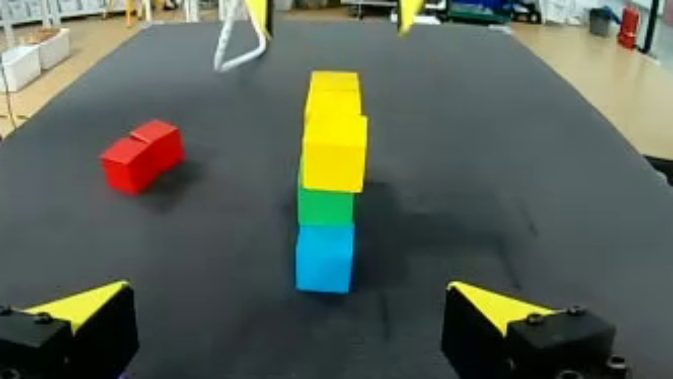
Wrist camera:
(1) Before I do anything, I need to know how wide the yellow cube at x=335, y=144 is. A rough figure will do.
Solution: Maybe 3 cm.
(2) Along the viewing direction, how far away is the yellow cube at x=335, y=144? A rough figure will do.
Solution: That's 20 cm.
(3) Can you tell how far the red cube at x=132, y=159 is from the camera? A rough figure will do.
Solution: Roughly 30 cm from the viewpoint.
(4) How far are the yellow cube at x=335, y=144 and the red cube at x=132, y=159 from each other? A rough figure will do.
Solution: Straight line: 18 cm.
